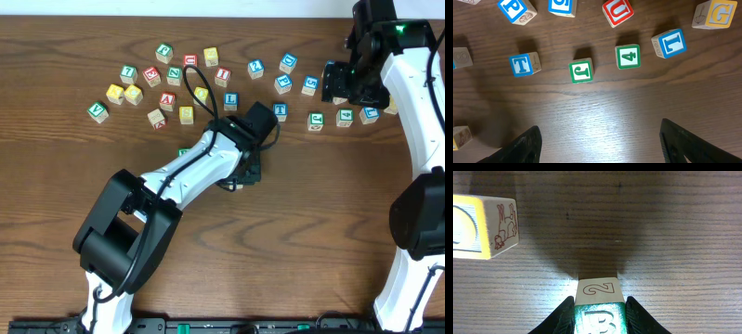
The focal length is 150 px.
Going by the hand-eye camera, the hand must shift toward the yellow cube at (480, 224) up.
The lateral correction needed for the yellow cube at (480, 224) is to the left.
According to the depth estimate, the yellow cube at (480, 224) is 7 cm from the camera.
